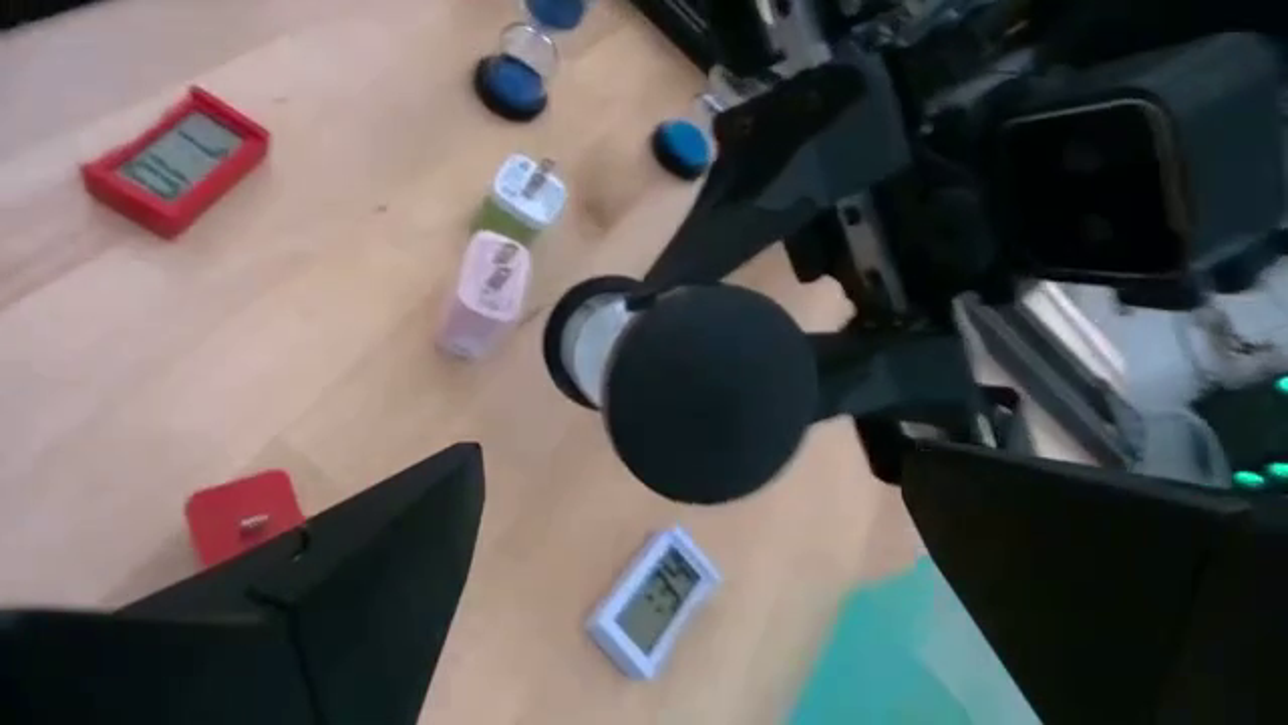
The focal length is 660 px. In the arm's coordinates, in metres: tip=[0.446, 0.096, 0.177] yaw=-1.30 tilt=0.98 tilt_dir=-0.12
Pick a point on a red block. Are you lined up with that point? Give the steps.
Red block: pixel (244, 512)
Where the gripper would land if lowered straight down: (422, 619)
Gap right in the image ≈ -0.069 m
Gap up in the image ≈ 0.017 m
Image right, in the arm's axes = (cos(yaw), sin(yaw)) = (cos(-1.30), sin(-1.30)) = (0.267, -0.964)
Image up, in the arm's axes = (-sin(yaw), cos(yaw)) = (0.964, 0.267)
Move = gap right × image right + gap up × image up = -0.069 × (0.267, -0.964) + 0.017 × (0.964, 0.267) = (-0.002, 0.071) m
Goal = tip + move = (0.446, 0.096) + (-0.002, 0.071) = (0.444, 0.167) m
Length of the move = √((-0.002)² + 0.071²) = 0.071 m
Lined up (within 0.02 m)? 0.071 ≥ 0.02, so no
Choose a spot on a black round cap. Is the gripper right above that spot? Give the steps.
Black round cap: pixel (713, 375)
Where the gripper would land if lowered straight down: (422, 619)
Gap right in the image ≈ 0.010 m
Gap up in the image ≈ 0.026 m
Image right, in the arm's axes = (cos(yaw), sin(yaw)) = (cos(-1.30), sin(-1.30)) = (0.267, -0.964)
Image up, in the arm's axes = (-sin(yaw), cos(yaw)) = (0.964, 0.267)
Move = gap right × image right + gap up × image up = 0.010 × (0.267, -0.964) + 0.026 × (0.964, 0.267) = (0.028, -0.003) m
Goal = tip + move = (0.446, 0.096) + (0.028, -0.003) = (0.474, 0.093) m
Length of the move = √(0.028² + (-0.003)²) = 0.028 m
Lined up (within 0.02 m)? 0.028 ≥ 0.02, so no
